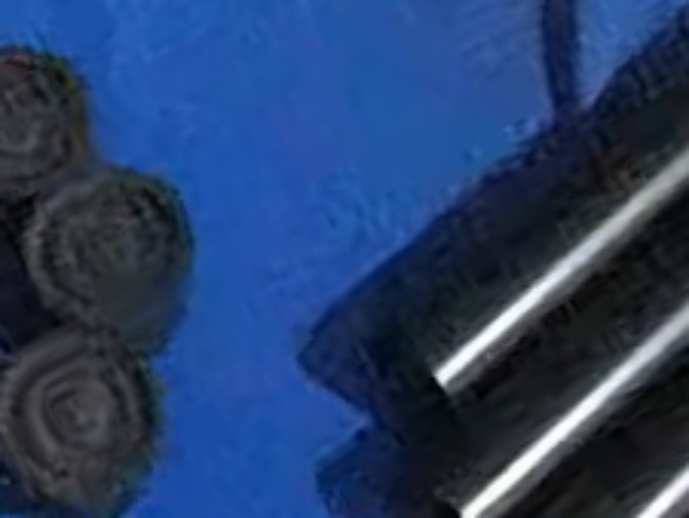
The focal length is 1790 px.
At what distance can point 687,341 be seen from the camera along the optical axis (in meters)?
0.390

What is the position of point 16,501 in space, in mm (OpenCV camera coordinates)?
(-69, 51, 371)

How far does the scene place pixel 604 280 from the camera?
0.396 m

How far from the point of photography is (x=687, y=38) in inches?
17.14

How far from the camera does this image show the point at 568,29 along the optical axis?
43.5 cm

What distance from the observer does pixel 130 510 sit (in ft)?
1.230

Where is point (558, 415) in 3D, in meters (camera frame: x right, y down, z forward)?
(0.045, 0.033, 0.380)

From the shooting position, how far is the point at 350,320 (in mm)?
399

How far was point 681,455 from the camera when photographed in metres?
0.379

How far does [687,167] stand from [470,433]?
81mm

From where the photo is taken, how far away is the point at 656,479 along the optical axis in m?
0.376

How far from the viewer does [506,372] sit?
38.6 cm

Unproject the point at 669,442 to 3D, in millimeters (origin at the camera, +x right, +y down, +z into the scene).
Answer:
(68, 39, 380)
